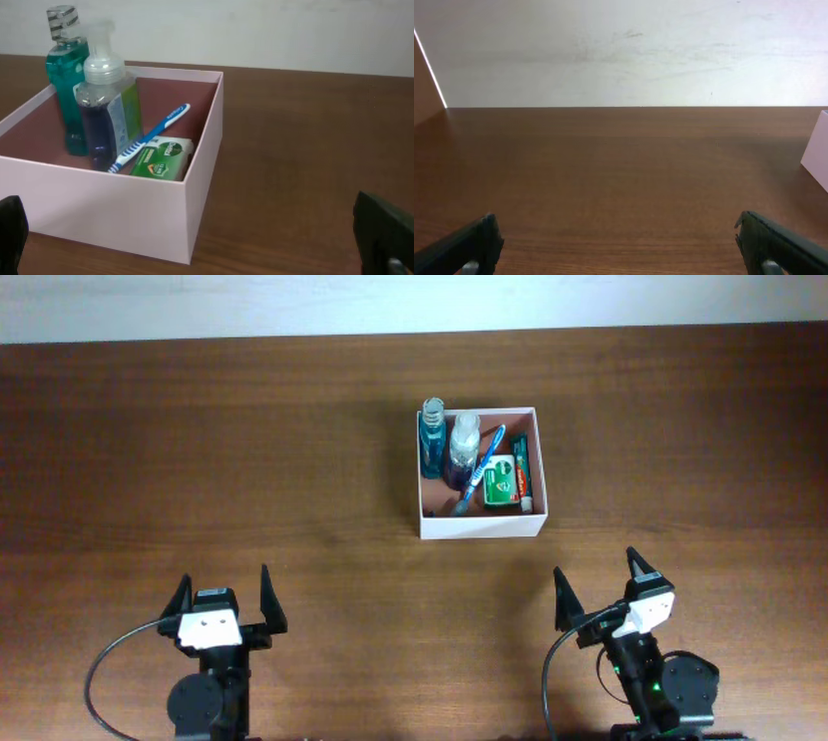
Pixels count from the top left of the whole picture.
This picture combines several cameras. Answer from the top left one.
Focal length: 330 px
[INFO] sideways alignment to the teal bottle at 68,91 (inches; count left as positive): +5
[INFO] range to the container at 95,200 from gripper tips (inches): 7
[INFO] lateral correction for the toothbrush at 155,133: left
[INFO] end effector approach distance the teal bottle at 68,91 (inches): 10
